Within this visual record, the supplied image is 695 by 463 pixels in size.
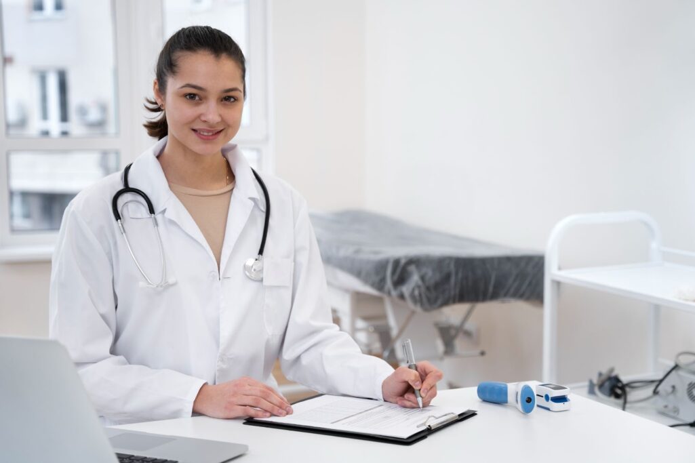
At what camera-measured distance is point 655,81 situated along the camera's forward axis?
2.20 meters

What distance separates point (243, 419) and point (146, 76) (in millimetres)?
3114

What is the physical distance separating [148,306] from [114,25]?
291 cm

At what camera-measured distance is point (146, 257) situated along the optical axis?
133 centimetres

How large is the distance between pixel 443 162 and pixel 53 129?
80.0 inches

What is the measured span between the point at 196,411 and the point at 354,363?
11.1 inches

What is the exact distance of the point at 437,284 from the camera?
2.28m

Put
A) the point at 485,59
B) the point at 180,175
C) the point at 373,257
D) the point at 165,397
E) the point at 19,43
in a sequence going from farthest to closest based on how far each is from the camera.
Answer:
the point at 19,43 → the point at 485,59 → the point at 373,257 → the point at 180,175 → the point at 165,397

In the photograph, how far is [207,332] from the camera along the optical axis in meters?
1.36

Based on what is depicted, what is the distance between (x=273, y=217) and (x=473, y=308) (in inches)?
65.9

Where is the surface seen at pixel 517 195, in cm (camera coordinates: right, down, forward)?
(67, -14, 289)

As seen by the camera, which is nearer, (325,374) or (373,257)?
(325,374)

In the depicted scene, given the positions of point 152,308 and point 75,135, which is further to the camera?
point 75,135

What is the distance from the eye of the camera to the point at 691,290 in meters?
1.58

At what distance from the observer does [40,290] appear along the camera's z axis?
12.0 feet

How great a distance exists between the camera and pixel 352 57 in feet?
14.0

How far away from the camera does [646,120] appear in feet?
7.34

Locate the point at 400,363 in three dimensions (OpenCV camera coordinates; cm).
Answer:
(24, 61, 339)

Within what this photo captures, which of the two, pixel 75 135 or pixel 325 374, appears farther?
pixel 75 135

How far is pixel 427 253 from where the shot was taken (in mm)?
2361

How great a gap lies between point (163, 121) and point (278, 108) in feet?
8.58

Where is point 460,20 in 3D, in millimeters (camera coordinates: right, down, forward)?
(501, -932, 3264)

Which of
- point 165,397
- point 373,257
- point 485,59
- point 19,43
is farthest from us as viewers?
point 19,43
